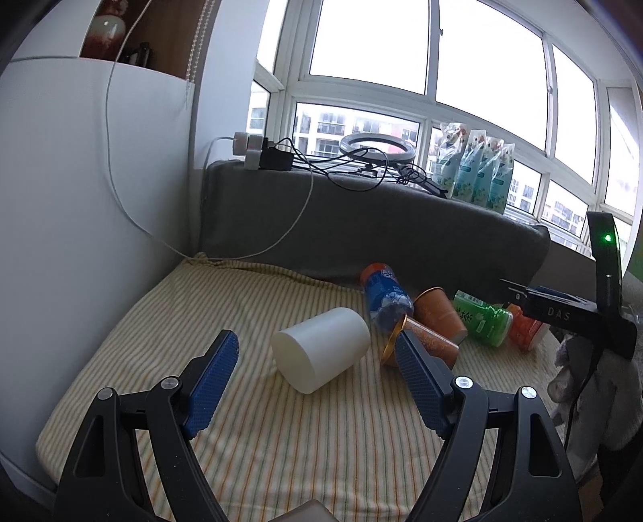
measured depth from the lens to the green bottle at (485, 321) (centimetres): 33.0
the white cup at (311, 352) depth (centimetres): 22.5
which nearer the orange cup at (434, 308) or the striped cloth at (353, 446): striped cloth
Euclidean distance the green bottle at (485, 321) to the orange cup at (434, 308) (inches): 4.1
